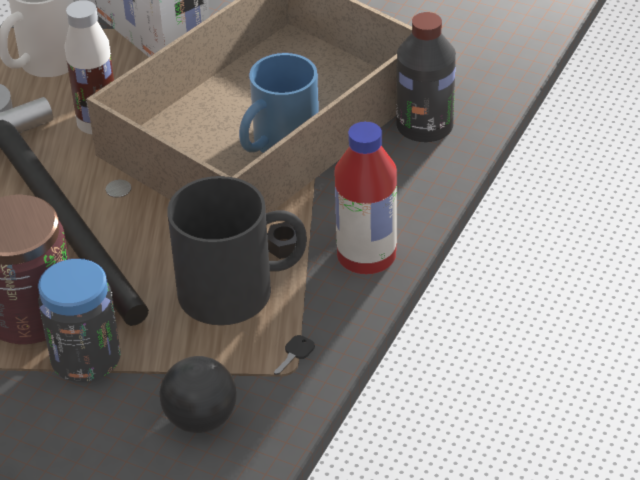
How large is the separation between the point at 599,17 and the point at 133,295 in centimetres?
206.6

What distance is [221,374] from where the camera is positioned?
1.444 metres

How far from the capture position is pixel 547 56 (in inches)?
72.95

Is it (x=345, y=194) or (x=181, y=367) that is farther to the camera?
(x=345, y=194)

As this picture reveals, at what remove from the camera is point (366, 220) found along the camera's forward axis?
156.4 cm

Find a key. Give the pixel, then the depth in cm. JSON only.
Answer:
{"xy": [296, 351], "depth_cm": 153.3}

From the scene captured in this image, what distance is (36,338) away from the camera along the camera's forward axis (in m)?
1.542

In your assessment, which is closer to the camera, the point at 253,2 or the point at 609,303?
the point at 253,2

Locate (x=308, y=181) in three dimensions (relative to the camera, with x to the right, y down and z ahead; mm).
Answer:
(-12, -59, 1704)

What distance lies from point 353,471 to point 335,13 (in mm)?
963

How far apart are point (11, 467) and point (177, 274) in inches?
9.24

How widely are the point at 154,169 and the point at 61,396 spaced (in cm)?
28.0

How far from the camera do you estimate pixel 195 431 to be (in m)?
1.449

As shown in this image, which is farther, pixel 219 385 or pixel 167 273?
pixel 167 273

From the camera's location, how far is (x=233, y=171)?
1718 millimetres

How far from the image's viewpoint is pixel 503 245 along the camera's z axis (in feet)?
9.653

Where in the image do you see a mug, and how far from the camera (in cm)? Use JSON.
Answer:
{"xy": [279, 99], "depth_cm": 167.7}

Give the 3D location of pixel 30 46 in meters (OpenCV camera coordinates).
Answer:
(-0.313, -0.209, 1.821)

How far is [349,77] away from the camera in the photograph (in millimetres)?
1826
